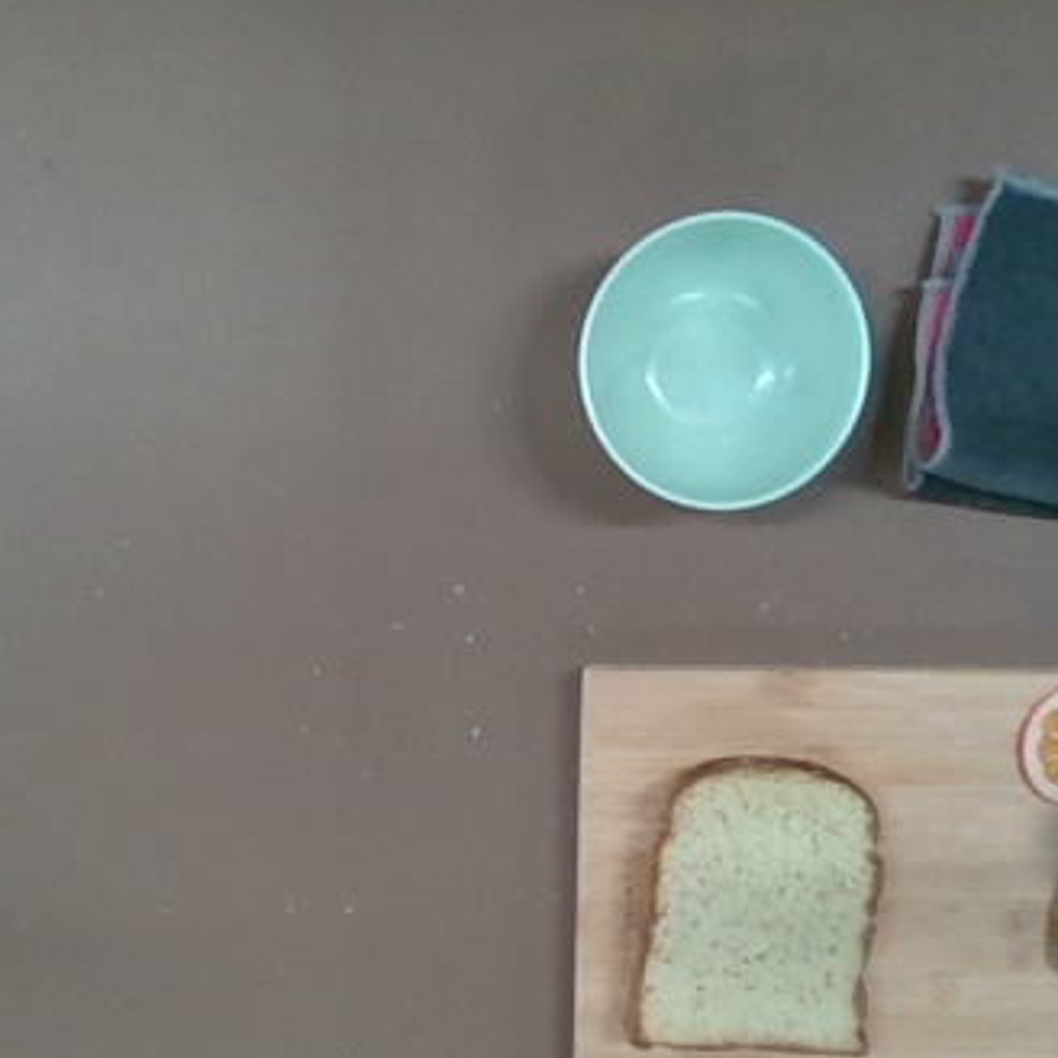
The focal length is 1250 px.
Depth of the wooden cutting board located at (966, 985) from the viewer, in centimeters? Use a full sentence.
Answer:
The camera sees the wooden cutting board located at (966, 985) at a depth of 60.4cm.
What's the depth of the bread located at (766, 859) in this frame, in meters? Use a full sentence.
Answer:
In camera coordinates, the bread located at (766, 859) has a depth of 0.576m.
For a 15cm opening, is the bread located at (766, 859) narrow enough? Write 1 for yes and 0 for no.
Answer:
1
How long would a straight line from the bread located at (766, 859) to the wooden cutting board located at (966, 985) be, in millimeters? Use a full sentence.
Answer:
The estimated distance from the wooden cutting board located at (966, 985) to the bread located at (766, 859) is 126mm.
